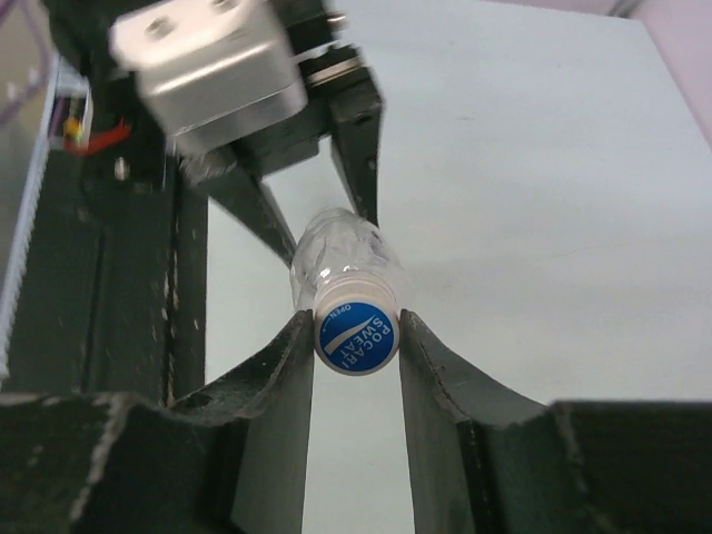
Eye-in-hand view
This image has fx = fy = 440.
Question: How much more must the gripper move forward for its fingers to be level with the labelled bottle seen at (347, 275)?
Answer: 1.8 cm

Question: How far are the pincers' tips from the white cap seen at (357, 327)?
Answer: 0.5 cm

